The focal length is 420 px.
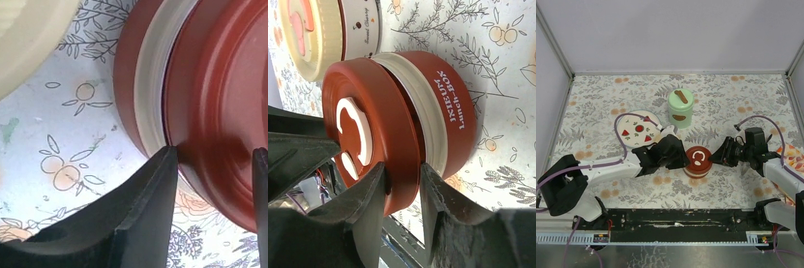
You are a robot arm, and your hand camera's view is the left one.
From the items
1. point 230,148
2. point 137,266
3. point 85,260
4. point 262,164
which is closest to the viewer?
point 85,260

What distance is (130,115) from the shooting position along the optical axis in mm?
189

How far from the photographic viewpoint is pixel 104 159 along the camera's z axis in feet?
0.693

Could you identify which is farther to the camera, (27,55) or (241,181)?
(241,181)

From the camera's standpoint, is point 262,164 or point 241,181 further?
point 241,181

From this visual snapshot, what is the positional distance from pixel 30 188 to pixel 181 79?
99mm

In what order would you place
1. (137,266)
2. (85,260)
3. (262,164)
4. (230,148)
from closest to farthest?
(85,260)
(137,266)
(262,164)
(230,148)

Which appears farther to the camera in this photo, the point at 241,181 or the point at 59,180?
the point at 59,180

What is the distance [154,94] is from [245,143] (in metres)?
0.040

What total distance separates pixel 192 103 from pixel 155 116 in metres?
0.031

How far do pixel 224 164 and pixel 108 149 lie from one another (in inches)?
3.17

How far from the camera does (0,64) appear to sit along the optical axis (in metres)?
0.121

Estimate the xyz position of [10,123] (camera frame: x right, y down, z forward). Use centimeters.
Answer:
(-5.1, -0.5, 19.1)

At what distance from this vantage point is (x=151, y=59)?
16.4 centimetres

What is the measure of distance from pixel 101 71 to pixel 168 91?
5.9 cm

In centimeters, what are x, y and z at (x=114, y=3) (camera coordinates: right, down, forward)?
(-0.8, -5.9, 19.0)

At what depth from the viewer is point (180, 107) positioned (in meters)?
0.139

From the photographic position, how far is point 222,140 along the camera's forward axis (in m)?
0.139

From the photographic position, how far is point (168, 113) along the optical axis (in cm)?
14.8

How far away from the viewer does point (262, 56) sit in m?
0.135

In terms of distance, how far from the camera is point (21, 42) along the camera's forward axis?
122 millimetres

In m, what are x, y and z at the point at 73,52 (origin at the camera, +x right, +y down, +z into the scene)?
(-0.025, -0.036, 0.191)
